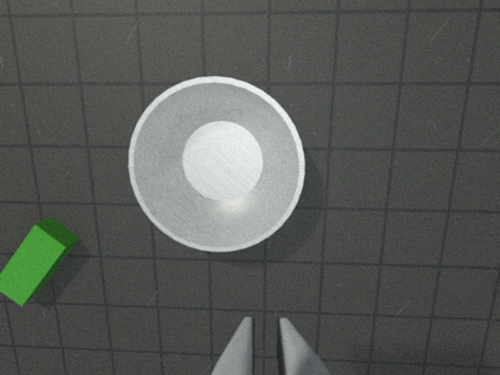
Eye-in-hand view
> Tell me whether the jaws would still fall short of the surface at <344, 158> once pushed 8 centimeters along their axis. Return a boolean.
True
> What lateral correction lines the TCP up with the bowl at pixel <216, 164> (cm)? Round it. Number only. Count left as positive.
3
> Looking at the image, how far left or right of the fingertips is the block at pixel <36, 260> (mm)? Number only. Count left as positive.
167
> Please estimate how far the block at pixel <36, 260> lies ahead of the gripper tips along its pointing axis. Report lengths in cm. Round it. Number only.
12
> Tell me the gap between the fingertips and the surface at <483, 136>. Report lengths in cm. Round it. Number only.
21
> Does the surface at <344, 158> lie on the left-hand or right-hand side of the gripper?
right
